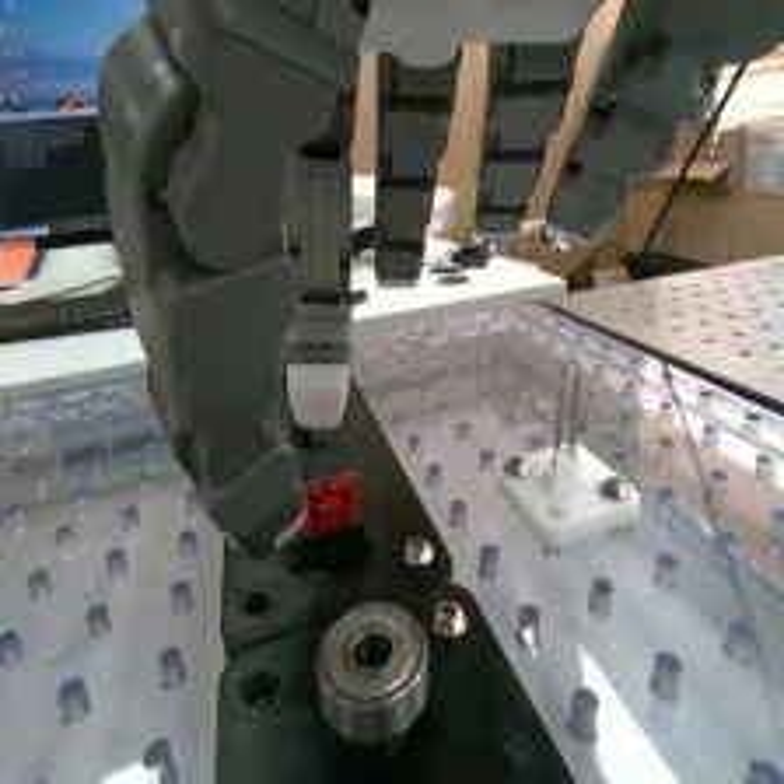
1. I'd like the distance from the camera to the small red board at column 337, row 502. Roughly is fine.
15 cm.
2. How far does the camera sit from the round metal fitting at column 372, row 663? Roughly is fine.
11 cm.
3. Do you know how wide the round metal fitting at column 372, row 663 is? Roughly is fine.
2 cm.
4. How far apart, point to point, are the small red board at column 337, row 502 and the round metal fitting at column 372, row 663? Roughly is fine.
5 cm.
